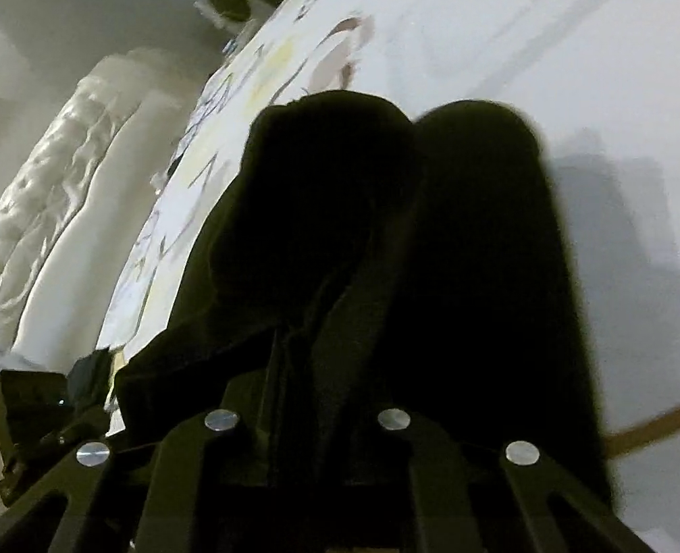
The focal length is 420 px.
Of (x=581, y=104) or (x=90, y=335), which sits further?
(x=90, y=335)

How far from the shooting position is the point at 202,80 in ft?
5.94

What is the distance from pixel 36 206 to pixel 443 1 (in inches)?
58.30

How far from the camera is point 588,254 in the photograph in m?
0.14

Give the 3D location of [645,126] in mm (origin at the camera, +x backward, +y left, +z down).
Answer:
(-134, -133, -59)

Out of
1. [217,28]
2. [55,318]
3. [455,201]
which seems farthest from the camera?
[217,28]

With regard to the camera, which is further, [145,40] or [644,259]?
[145,40]

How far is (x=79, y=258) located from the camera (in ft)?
3.88

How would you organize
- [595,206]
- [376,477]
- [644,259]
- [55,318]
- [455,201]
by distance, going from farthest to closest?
[55,318]
[455,201]
[595,206]
[644,259]
[376,477]

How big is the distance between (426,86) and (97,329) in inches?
48.02

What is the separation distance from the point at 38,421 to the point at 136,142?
4.856 ft

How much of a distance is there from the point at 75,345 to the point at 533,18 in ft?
4.35

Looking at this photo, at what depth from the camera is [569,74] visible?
0.586 feet

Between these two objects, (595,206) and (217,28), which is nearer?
(595,206)

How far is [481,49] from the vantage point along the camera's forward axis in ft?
0.83

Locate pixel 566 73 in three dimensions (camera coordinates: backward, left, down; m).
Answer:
(-0.180, -0.125, -0.105)

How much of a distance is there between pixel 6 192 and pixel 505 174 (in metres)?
1.70

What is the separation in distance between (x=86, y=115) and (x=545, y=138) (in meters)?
1.84

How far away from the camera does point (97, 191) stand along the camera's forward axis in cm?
131.1

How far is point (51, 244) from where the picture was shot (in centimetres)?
117.0

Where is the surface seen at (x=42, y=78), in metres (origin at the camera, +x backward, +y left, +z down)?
(-1.554, 1.537, -0.993)

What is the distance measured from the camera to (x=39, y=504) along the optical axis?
48 millimetres

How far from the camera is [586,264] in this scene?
0.14 meters
